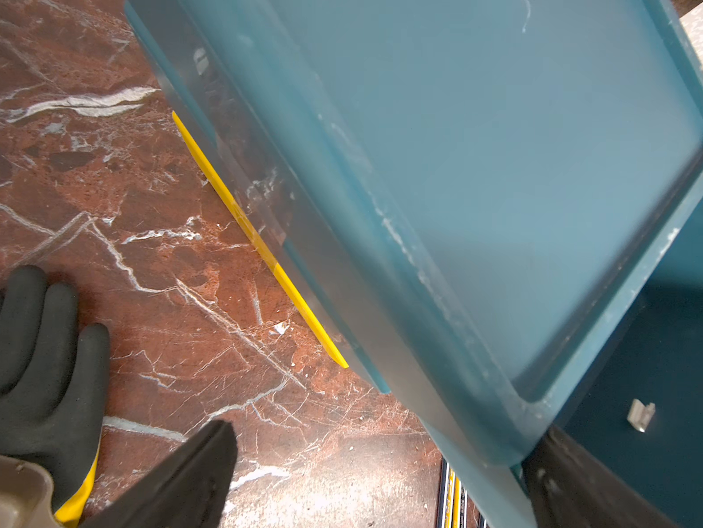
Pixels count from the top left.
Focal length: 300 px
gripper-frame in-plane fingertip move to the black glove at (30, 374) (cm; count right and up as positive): (-22.4, -5.8)
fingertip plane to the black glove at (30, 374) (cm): 8.0
